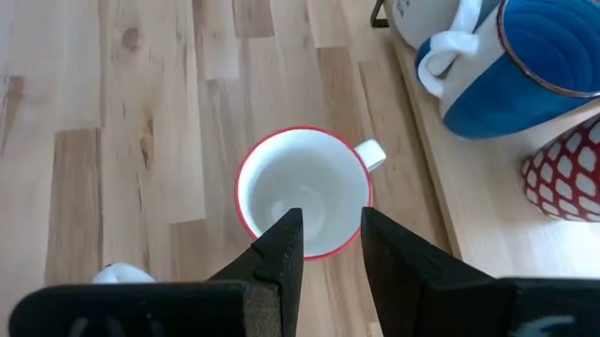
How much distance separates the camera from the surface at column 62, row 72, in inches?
11.8 inches
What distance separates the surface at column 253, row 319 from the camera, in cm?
4.0 centimeters
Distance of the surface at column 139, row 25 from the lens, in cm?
32.6 centimeters
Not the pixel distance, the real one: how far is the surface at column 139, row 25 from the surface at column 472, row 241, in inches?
15.5 inches
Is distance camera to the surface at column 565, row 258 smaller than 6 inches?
nope
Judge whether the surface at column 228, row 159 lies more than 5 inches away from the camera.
yep
